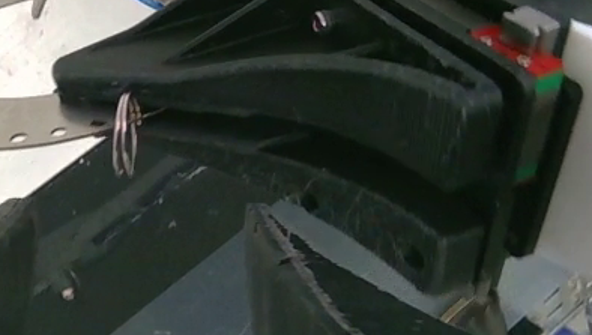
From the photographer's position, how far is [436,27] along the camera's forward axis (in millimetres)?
153

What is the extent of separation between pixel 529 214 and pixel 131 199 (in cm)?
31.2

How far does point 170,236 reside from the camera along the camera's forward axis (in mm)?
461

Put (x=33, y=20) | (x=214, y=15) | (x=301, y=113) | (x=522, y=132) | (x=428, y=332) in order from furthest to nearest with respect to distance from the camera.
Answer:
(x=33, y=20)
(x=214, y=15)
(x=301, y=113)
(x=522, y=132)
(x=428, y=332)

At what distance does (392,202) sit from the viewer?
16.3 centimetres

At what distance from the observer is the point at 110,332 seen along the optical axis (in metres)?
0.464

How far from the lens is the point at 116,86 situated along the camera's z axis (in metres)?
0.176

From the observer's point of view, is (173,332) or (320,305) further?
(173,332)

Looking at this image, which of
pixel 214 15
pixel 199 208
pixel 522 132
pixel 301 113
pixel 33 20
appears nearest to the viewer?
pixel 522 132

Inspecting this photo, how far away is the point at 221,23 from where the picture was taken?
18.3 cm

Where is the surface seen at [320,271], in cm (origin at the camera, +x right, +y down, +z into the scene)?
(0.3, 1.6, 10.4)

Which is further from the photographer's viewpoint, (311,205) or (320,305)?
(311,205)

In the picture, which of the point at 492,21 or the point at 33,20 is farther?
the point at 33,20

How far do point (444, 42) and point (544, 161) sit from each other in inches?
1.31

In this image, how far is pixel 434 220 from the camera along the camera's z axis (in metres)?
0.159

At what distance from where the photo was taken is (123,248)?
17.38 inches

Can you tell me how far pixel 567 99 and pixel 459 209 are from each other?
35mm

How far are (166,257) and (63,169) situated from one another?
0.111 meters

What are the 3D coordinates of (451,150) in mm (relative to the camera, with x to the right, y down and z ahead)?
(31, -4, 141)

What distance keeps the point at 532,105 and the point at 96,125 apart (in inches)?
4.44

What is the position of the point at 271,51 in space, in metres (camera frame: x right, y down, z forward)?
(-0.007, -0.032, 0.182)

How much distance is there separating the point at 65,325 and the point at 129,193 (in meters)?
0.106

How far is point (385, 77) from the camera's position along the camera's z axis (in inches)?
5.74
